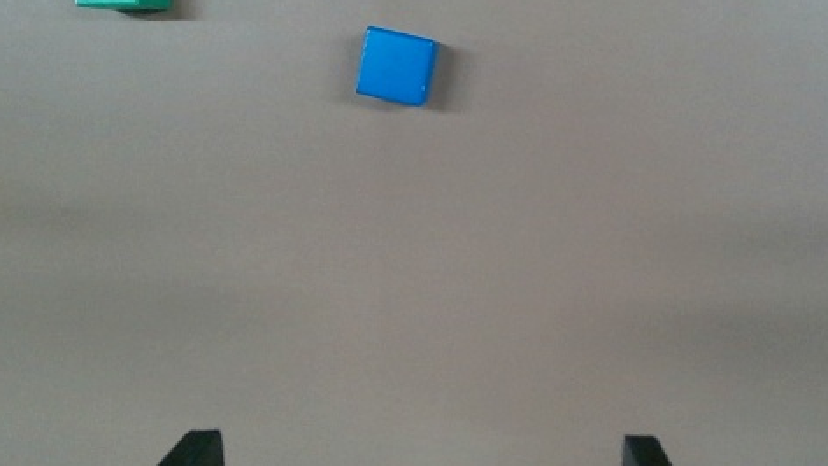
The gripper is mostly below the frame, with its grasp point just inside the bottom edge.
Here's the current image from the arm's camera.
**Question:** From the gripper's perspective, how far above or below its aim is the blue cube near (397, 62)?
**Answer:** 12.6 cm up

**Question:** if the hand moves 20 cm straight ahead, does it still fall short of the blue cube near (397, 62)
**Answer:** Yes

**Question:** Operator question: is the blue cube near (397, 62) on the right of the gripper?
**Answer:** No

